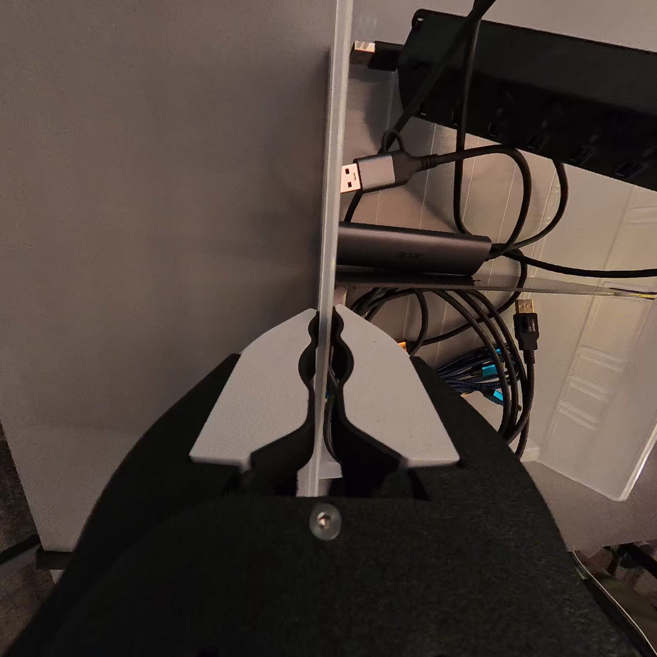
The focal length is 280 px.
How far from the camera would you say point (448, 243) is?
164 mm

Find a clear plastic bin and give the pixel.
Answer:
[334, 178]

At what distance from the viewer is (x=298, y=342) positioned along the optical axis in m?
0.10

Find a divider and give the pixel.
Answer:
(498, 282)

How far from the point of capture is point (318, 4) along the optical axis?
0.16 meters

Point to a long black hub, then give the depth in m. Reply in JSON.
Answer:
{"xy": [551, 92], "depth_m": 0.120}

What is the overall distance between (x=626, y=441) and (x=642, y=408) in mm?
26

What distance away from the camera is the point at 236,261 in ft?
0.64

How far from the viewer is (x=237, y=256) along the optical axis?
0.639 ft

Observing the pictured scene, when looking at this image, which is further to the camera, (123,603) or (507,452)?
(507,452)

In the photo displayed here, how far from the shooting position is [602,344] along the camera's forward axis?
192mm

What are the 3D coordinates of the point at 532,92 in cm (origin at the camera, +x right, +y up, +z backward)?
(9.2, 10.6, -12.5)

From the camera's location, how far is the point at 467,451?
0.215ft

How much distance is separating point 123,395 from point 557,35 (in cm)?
32.4

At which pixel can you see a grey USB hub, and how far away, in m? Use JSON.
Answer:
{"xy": [409, 248], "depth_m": 0.161}

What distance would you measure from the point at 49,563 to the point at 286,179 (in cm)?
37.9

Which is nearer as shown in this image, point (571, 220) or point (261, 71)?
point (261, 71)

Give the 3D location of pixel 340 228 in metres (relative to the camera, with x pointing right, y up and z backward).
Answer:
(0.006, 0.055, -0.151)

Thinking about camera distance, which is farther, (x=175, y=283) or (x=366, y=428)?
(x=175, y=283)

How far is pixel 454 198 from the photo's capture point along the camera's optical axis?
0.621ft

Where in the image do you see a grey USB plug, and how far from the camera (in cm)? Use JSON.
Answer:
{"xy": [370, 174], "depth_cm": 14.3}

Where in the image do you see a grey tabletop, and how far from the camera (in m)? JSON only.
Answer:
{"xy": [160, 178], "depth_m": 0.173}
